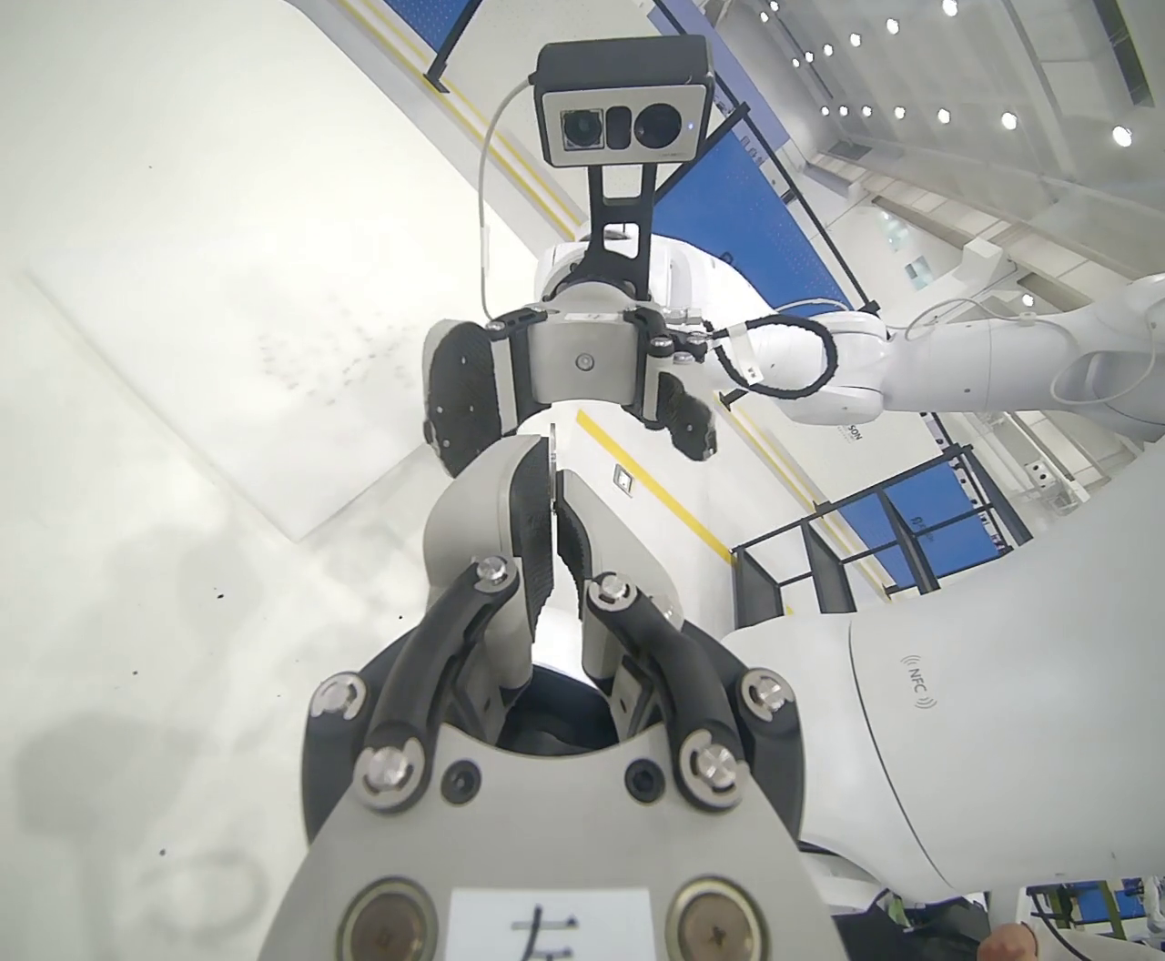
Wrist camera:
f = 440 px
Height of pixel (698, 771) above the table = 22.1 centimeters
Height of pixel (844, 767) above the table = 14.9 centimeters
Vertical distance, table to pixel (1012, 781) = 24.3 centimeters
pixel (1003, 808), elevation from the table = 23.3 centimeters
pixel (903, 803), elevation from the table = 17.7 centimeters
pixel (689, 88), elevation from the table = 26.8 centimeters
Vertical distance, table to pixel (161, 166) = 0.0 centimeters
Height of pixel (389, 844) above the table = 19.5 centimeters
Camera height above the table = 26.0 centimeters
